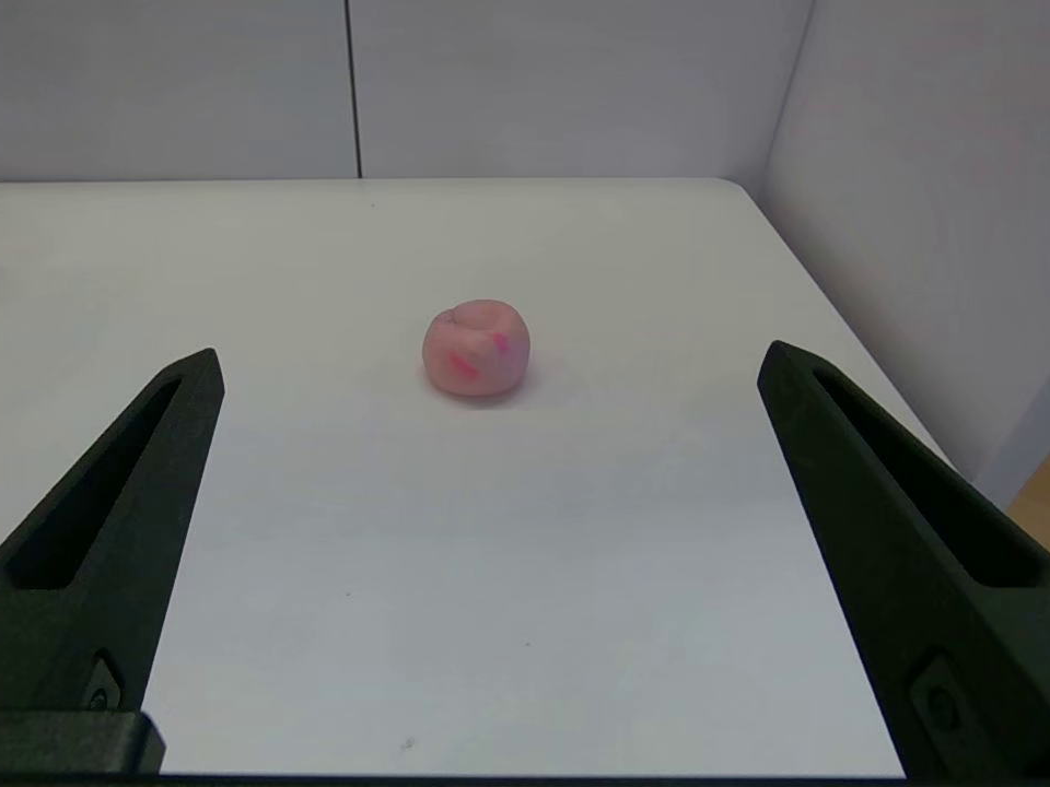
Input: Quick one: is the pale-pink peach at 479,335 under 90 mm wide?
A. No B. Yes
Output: B. Yes
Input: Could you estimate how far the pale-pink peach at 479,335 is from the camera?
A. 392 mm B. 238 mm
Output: A. 392 mm
